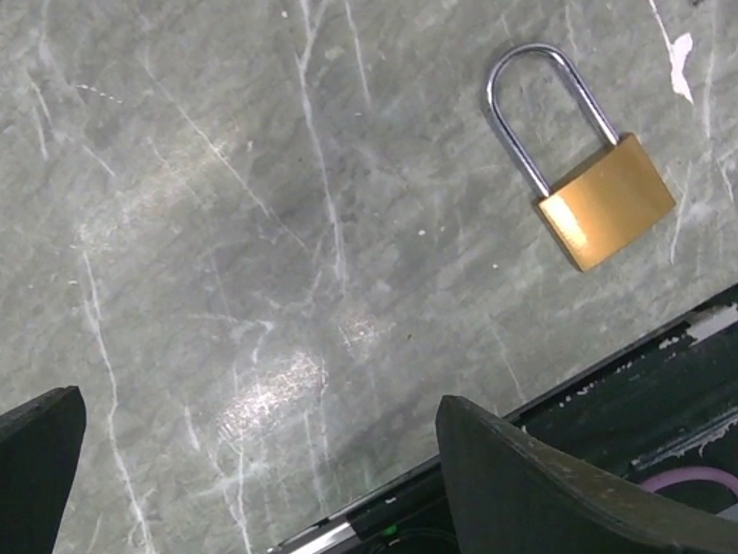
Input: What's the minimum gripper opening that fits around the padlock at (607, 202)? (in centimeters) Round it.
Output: Somewhere near 5 centimeters.
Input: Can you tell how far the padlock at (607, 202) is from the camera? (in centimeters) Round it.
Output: 30 centimeters, roughly.
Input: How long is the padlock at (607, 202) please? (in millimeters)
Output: I make the padlock at (607, 202) about 113 millimeters.
